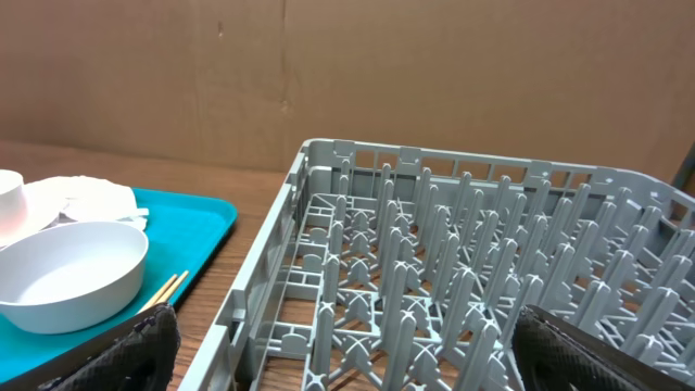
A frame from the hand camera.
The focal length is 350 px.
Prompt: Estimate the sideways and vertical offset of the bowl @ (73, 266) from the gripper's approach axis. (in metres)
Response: Move the gripper 0.270 meters left and 0.138 meters down.

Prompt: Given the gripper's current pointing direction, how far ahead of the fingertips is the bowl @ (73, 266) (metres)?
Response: 0.211 meters forward.

